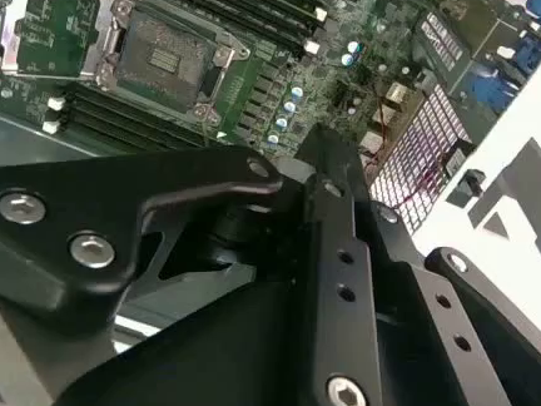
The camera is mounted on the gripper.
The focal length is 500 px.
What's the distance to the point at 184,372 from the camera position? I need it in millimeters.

I'd estimate 67 mm.

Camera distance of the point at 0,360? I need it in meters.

Close to 0.071 m.

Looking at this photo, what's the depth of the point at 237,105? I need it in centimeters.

Approximately 35.9 cm.

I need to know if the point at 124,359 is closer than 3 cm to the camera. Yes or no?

no

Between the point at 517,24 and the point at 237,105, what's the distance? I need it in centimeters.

~20.1 cm

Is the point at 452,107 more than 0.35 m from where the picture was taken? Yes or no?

no

